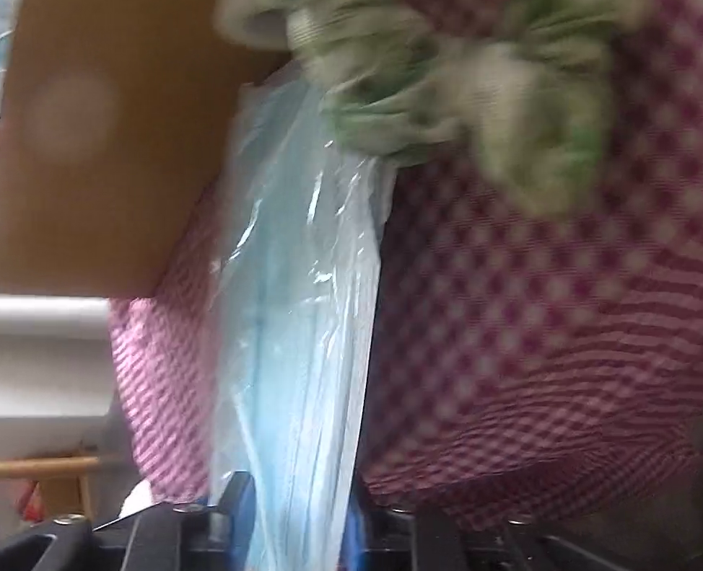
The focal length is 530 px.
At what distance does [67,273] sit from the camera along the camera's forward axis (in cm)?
29.7

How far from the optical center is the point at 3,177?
0.221 metres

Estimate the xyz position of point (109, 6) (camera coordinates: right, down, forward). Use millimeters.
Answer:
(-90, -113, 176)

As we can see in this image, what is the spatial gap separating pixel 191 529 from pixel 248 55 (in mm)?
202

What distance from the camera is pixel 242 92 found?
234 mm

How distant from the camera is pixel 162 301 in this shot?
316mm

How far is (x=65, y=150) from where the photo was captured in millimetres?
225

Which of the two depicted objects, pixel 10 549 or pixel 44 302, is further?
pixel 44 302

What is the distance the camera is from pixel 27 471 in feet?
2.231

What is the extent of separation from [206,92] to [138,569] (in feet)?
0.704

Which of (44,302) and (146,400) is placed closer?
(146,400)

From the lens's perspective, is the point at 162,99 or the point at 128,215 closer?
the point at 162,99

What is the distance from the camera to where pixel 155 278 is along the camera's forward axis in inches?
13.07

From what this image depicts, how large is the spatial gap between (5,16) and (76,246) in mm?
1724

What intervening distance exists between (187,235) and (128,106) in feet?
0.311

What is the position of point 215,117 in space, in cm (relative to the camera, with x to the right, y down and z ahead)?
(-6.3, -8.2, 24.5)

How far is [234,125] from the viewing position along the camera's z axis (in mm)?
244

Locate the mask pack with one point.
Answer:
(301, 326)
